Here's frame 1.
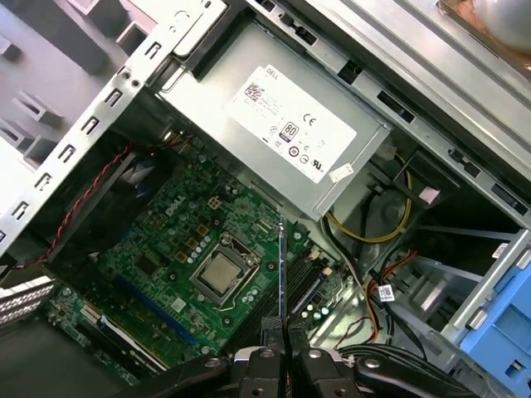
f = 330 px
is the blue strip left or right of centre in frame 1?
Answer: Left
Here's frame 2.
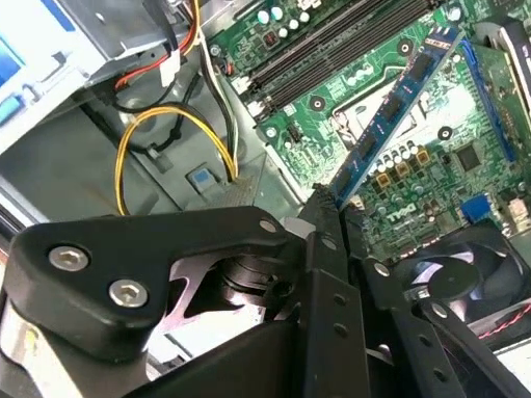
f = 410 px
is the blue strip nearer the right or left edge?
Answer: Left
